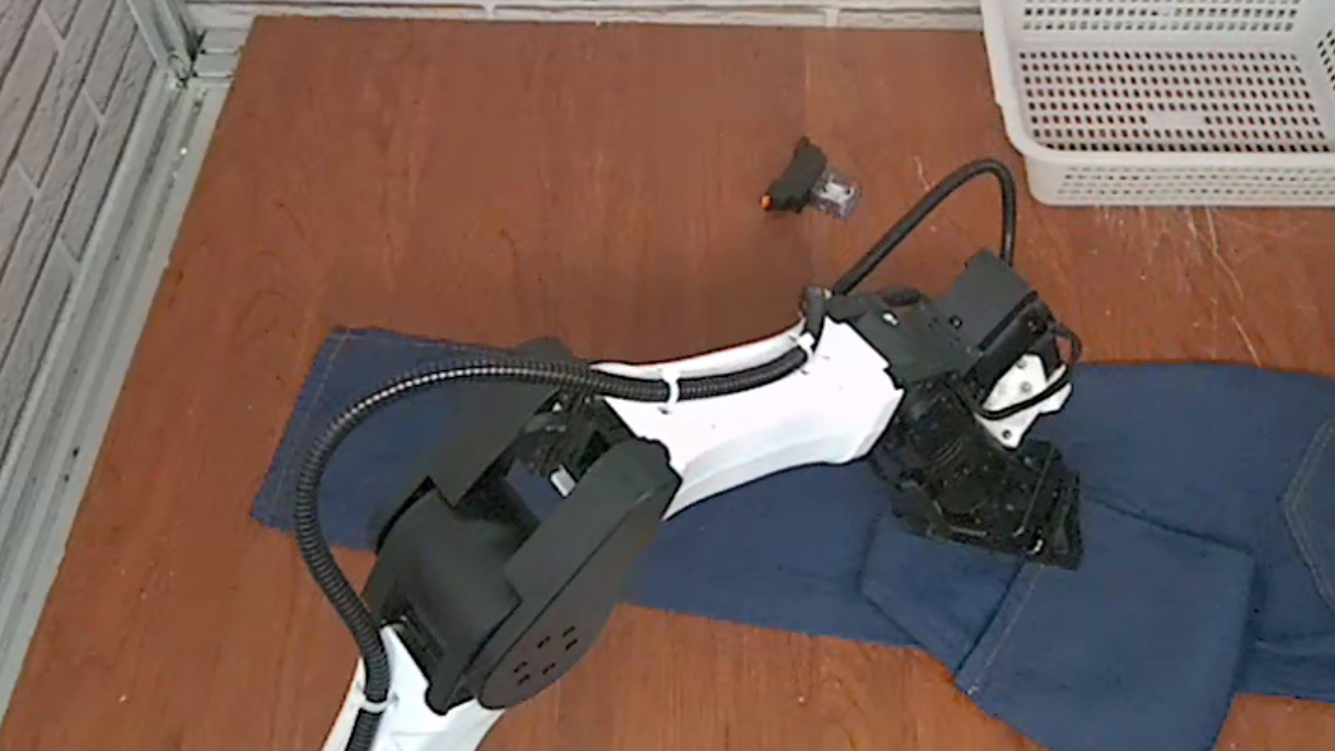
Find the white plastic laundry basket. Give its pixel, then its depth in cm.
(1124, 68), 123.4 cm
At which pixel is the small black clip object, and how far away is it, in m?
(803, 184), 1.121 m
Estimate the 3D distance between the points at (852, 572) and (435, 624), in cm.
41.2
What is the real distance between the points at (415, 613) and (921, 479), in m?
0.337
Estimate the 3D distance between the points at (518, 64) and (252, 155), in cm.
24.2
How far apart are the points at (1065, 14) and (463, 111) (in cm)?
54.9
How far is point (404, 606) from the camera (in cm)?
55.9
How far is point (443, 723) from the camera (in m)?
0.567
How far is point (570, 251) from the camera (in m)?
1.092
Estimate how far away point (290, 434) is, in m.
0.981
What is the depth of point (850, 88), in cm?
122.2
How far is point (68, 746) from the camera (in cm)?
84.6
